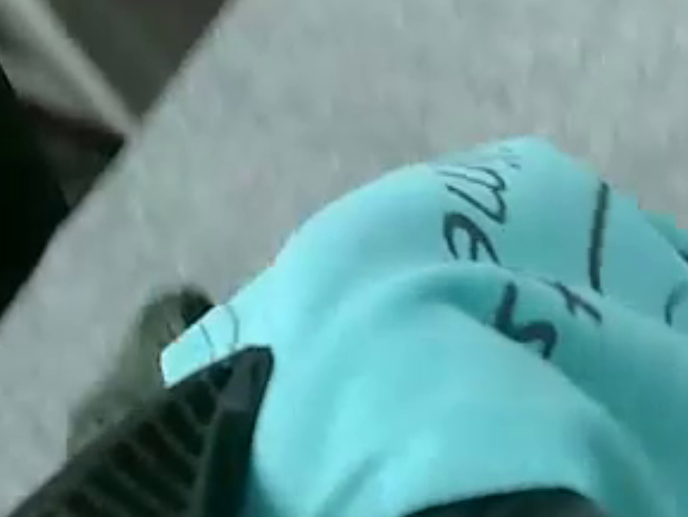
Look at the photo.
distance camera to the spot at pixel (x=94, y=306)	479 millimeters
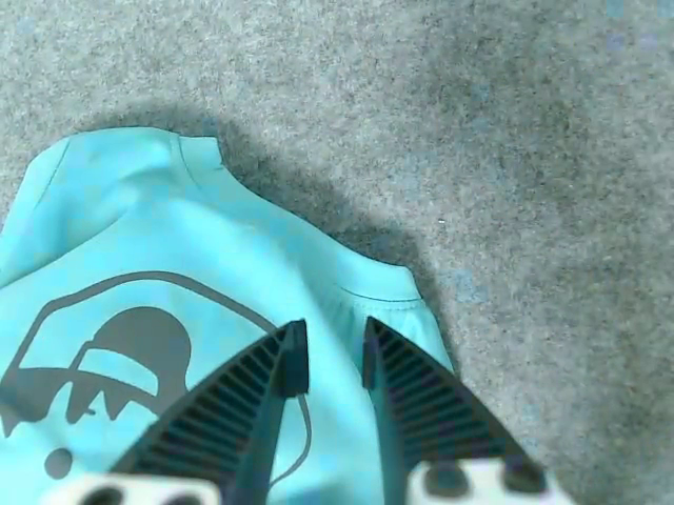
distance camera to the spot at pixel (x=494, y=479)	74 millimeters
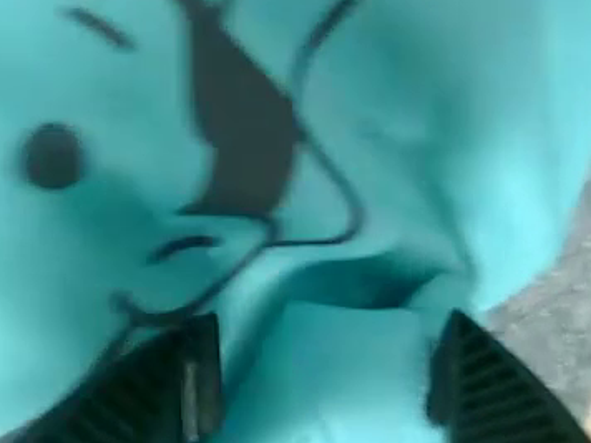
distance camera to the spot at pixel (x=110, y=331)	109 millimeters
